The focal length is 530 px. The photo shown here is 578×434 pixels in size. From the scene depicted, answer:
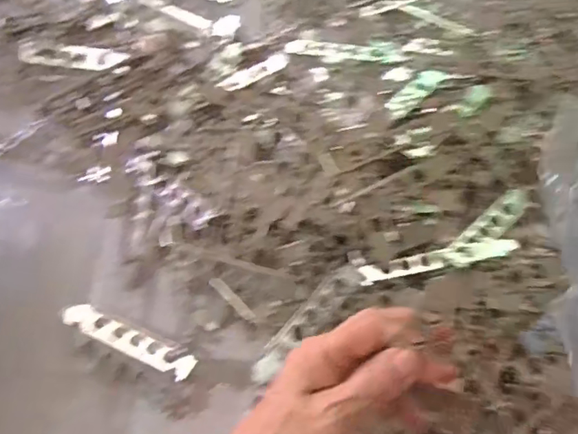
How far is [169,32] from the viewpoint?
1.678 feet

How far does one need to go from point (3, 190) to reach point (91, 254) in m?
0.095

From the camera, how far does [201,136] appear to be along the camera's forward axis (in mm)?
464

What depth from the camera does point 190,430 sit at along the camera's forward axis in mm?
393

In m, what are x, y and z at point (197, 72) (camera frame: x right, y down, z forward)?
(-0.087, -0.138, 0.500)

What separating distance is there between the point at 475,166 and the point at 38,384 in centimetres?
39.3

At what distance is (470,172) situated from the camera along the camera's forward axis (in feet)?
1.494

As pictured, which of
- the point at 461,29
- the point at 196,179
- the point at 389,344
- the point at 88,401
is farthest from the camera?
the point at 461,29

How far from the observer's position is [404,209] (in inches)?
16.77

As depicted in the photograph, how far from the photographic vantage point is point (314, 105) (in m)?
0.469

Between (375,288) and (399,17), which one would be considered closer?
(375,288)

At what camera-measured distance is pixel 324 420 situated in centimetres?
29.6

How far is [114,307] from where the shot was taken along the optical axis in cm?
41.9

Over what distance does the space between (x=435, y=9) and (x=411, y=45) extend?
0.053 meters

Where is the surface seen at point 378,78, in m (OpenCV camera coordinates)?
(0.087, -0.134, 0.515)

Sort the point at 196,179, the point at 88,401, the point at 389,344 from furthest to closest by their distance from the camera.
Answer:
1. the point at 196,179
2. the point at 88,401
3. the point at 389,344

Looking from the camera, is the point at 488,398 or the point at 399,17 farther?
the point at 399,17

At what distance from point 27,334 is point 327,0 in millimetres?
433

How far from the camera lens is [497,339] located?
404mm

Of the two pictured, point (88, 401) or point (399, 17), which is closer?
point (88, 401)

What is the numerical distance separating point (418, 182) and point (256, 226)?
0.137m

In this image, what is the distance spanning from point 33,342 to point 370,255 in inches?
10.79

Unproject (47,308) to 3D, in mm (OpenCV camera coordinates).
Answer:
(-198, 75, 422)
